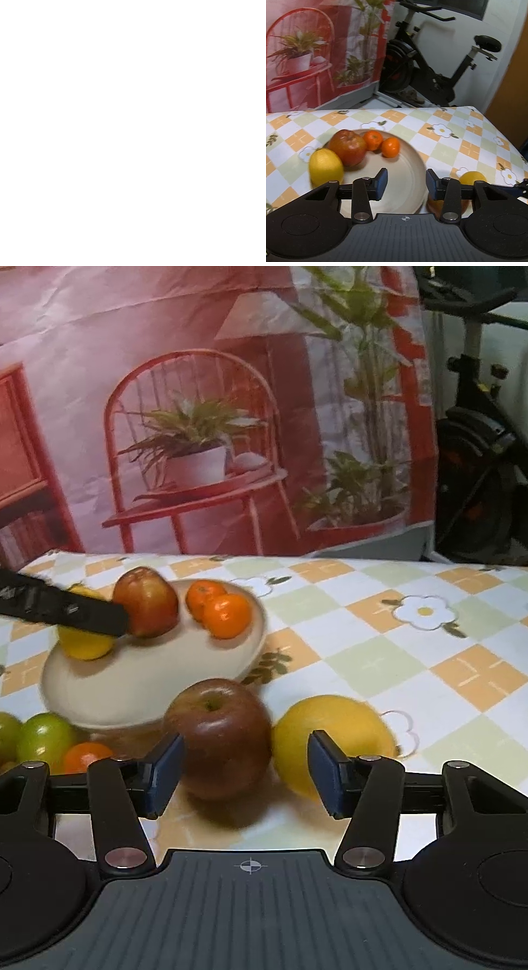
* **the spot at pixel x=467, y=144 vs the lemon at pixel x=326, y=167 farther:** The spot at pixel x=467, y=144.
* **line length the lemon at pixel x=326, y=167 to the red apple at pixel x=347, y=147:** 0.051 metres.
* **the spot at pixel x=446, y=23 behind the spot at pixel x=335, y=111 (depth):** 0.669 metres.
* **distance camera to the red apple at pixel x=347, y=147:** 0.230 metres.
